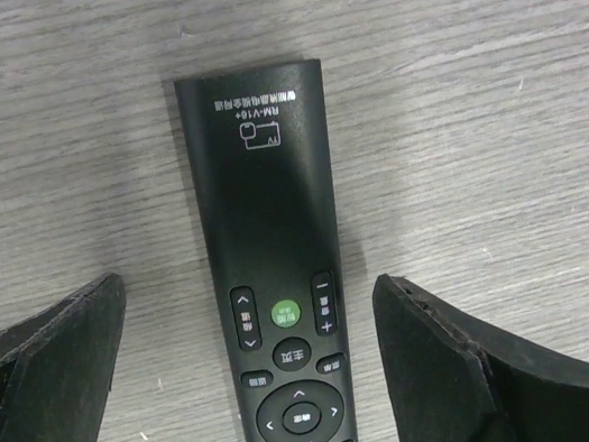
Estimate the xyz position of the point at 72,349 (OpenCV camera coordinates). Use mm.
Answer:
(-48, 28, 101)

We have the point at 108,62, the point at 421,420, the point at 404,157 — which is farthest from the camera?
the point at 404,157

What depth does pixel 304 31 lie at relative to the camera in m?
0.138

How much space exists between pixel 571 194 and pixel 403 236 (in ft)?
0.200

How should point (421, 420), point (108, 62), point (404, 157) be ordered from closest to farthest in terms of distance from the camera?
point (421, 420)
point (108, 62)
point (404, 157)

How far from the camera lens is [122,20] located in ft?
0.419

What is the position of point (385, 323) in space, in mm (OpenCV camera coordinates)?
(25, 29, 138)

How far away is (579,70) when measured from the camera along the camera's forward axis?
158 millimetres

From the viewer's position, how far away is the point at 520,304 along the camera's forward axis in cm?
18.1

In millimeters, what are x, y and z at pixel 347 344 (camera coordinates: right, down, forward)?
(17, 41, 159)

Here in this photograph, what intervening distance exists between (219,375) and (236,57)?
0.342 feet

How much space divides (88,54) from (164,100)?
0.076 feet

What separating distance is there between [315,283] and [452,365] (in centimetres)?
5.8

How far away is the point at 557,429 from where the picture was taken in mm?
63

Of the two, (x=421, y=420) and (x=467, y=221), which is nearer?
(x=421, y=420)

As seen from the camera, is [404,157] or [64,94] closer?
[64,94]

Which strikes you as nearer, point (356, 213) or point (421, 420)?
point (421, 420)

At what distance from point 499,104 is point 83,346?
0.139 m

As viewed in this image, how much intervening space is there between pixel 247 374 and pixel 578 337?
13.0 cm

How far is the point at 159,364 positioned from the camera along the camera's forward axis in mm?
160

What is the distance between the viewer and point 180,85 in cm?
12.6

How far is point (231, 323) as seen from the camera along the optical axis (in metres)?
0.146

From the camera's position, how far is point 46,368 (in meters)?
0.088
